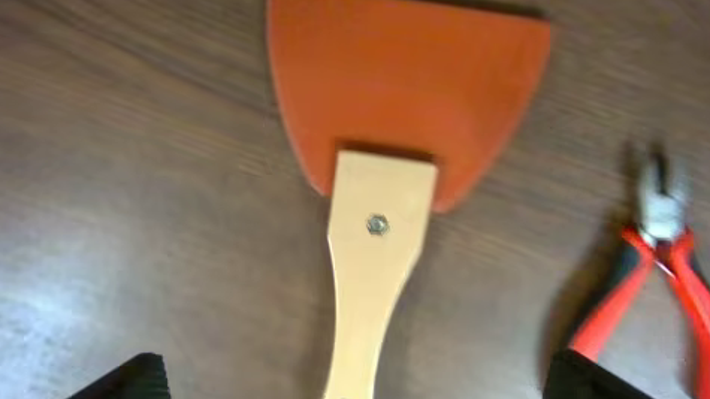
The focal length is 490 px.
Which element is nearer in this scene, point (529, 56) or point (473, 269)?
point (529, 56)

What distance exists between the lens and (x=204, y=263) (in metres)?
0.20

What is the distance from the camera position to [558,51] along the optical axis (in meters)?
0.17

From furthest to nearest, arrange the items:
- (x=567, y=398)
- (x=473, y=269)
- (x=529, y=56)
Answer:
(x=473, y=269)
(x=529, y=56)
(x=567, y=398)

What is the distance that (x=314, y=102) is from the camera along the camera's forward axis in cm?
17.2

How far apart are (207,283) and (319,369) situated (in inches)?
2.31

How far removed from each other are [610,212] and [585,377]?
0.12 m

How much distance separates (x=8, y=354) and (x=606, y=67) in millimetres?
269

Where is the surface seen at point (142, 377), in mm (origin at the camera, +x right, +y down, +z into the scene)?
(-37, 31, 85)

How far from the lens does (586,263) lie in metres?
0.19

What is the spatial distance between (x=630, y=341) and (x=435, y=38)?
14.2 centimetres

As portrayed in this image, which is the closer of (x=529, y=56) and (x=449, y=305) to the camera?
(x=529, y=56)

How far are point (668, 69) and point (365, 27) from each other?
10.8 cm

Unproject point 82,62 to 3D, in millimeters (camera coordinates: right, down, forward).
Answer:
(-102, -51, 182)

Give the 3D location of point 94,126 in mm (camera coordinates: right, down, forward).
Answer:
(-100, -28, 186)

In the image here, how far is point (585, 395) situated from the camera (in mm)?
79

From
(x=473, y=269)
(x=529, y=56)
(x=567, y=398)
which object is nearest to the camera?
(x=567, y=398)

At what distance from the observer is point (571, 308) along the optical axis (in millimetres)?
190

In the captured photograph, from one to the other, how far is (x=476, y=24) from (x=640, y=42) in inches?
2.33

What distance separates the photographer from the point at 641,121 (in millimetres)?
173

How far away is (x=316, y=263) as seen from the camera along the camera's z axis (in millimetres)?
193

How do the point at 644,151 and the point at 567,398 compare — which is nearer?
the point at 567,398

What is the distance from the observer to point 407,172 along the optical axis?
167 millimetres
